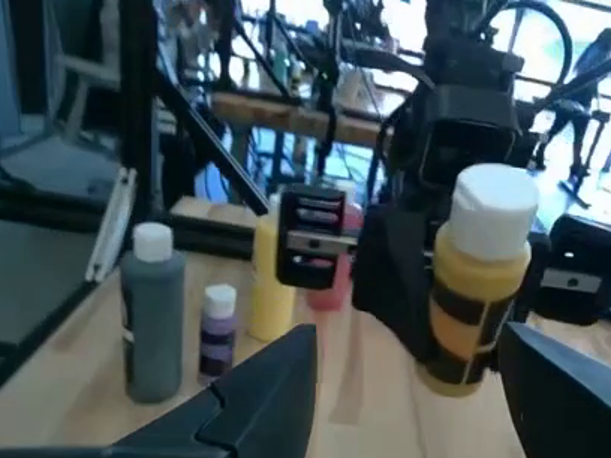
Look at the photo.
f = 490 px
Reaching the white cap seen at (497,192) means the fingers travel 2.8 cm right, 2.4 cm up and 5.2 cm forward.
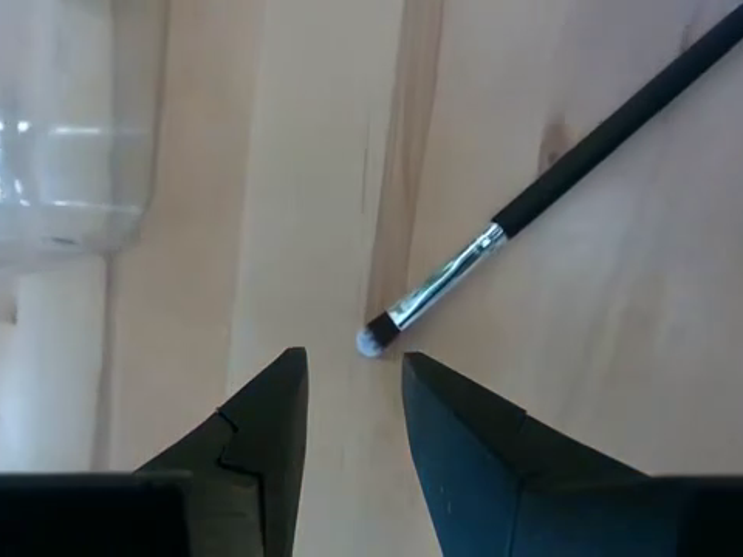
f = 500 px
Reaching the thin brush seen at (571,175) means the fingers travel 6.2 cm right, 3.6 cm up and 4.4 cm forward.
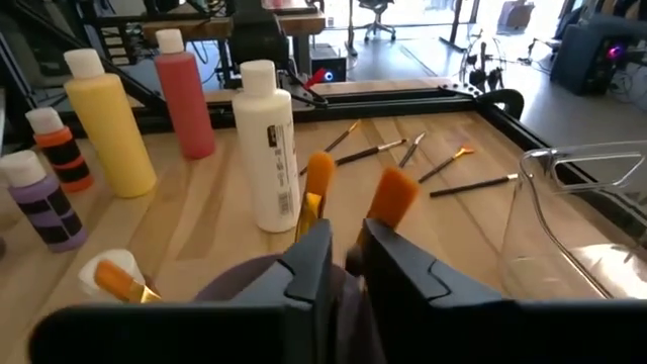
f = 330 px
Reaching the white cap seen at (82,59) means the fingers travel 24.1 cm left, 5.4 cm up and 23.7 cm forward.
